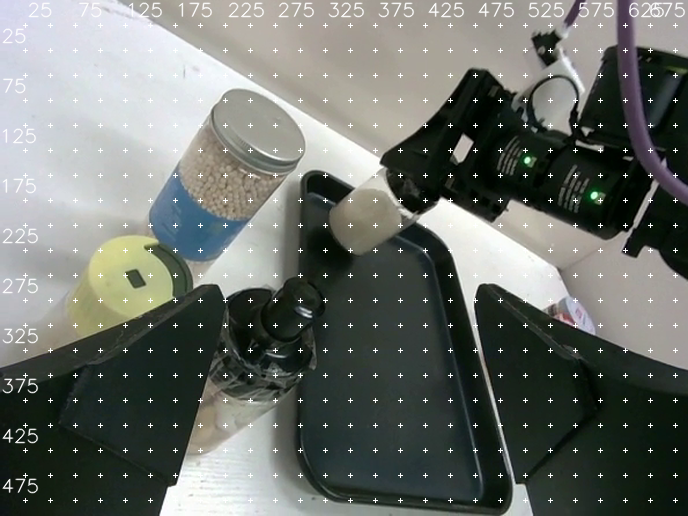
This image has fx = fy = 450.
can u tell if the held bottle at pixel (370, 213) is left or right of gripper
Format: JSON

{"result": "right"}

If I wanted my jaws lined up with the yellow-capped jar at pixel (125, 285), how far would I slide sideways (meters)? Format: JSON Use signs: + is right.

{"right_m": -0.101}

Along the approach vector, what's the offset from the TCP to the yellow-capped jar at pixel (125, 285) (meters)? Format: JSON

{"result_m": 0.031}

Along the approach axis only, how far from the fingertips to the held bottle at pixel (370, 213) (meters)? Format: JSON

{"result_m": 0.228}

